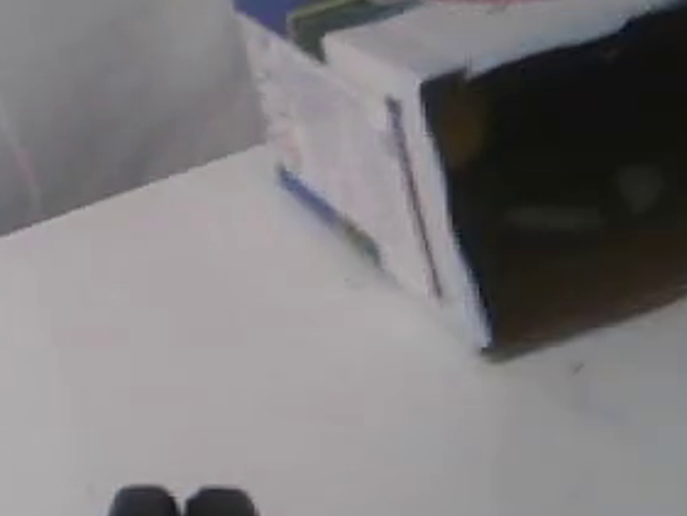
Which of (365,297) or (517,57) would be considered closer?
(517,57)

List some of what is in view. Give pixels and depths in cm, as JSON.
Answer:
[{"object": "box", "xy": [561, 64], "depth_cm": 49.4}]

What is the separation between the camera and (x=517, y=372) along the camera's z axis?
54.1 centimetres

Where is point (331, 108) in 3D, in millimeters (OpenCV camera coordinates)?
(-6, -71, 576)

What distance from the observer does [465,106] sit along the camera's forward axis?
48.8 cm

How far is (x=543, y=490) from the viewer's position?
47.4 cm

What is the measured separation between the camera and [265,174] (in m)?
0.753

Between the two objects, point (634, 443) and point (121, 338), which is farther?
point (121, 338)

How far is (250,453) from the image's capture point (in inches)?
20.26

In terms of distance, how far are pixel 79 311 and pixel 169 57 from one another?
21.7cm

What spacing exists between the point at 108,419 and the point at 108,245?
0.177m

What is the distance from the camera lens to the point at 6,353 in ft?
2.008

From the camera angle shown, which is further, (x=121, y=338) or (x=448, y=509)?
(x=121, y=338)

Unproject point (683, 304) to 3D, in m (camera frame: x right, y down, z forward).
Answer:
(0.150, 0.021, 0.574)

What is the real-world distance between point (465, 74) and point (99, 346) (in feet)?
0.782

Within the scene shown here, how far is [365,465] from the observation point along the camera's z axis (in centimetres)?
49.7

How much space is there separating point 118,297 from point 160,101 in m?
0.195

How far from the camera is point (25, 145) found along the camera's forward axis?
0.765 metres
